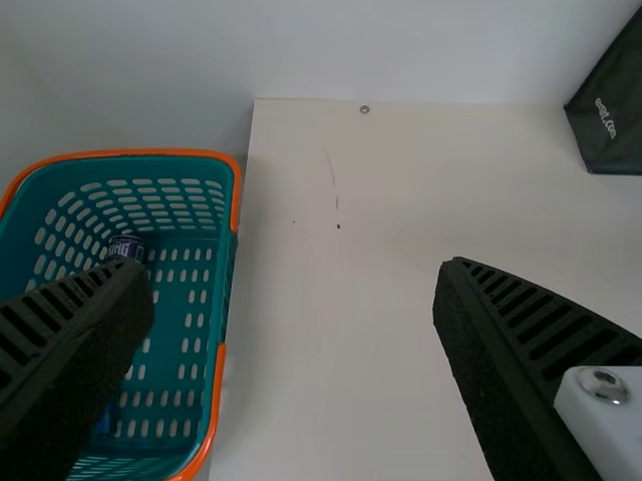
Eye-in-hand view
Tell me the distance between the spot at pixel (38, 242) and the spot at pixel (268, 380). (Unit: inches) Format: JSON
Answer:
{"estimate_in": 12.9}
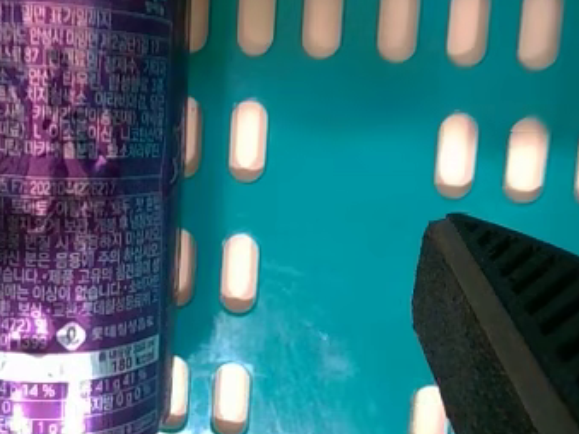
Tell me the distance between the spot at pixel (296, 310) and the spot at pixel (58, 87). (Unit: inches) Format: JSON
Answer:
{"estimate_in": 3.6}
